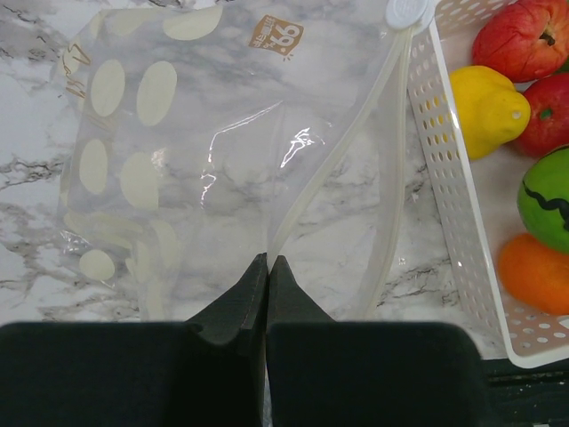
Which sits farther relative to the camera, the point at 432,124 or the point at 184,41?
the point at 184,41

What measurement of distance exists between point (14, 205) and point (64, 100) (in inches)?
4.32

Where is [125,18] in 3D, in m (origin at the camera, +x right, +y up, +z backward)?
(-0.146, 0.180, -0.311)

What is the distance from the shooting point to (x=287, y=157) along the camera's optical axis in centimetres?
33.8

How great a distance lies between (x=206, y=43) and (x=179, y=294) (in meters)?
0.240

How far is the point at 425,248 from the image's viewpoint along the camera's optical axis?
34.5cm

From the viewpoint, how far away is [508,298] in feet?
1.112

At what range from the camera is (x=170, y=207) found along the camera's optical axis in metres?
0.334

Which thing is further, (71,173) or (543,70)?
(71,173)

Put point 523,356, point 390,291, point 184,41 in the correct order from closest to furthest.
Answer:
point 523,356 → point 184,41 → point 390,291

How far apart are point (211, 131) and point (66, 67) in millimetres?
140

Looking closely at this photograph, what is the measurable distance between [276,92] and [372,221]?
0.504 ft

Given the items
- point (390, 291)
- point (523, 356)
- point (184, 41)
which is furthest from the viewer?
point (390, 291)

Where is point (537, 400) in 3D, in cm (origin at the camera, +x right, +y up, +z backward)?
(26.9, -19.7, -37.1)

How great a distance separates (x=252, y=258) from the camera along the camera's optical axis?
34.0 cm

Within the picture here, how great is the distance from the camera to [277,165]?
33.8 centimetres

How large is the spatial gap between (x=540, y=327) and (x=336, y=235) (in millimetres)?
192

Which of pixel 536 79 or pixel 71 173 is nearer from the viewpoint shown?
pixel 536 79

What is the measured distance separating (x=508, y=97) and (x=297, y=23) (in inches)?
7.42

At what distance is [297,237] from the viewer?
0.339 metres

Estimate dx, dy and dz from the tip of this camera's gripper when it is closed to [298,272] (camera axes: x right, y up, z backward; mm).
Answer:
(17, -35, -194)

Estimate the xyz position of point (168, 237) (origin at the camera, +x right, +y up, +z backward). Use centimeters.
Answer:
(-11.5, -1.9, -33.7)

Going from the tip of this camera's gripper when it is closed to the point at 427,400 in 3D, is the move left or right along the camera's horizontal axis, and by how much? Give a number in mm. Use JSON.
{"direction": "right", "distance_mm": 18}

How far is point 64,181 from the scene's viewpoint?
0.324 meters

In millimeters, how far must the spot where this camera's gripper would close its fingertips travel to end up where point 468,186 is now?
181

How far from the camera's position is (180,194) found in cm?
33.3

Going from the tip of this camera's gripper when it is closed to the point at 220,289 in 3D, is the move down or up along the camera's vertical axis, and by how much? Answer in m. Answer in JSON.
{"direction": "down", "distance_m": 0.051}
